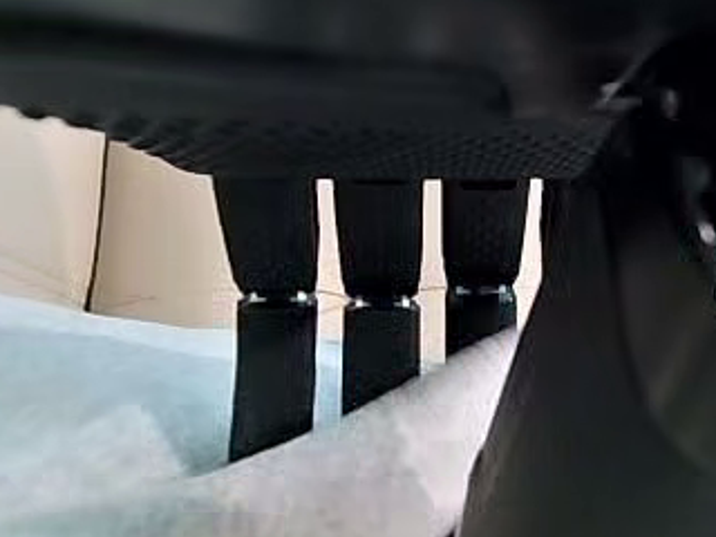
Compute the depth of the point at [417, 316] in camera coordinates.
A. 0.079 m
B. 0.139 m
B.
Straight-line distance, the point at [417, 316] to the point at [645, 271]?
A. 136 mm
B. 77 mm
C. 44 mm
B.
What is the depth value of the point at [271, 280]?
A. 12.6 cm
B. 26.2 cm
A.
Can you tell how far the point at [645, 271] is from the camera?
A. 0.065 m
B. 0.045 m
A.
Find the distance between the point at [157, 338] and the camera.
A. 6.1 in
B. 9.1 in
A.
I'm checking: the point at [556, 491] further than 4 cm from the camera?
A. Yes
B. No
A.
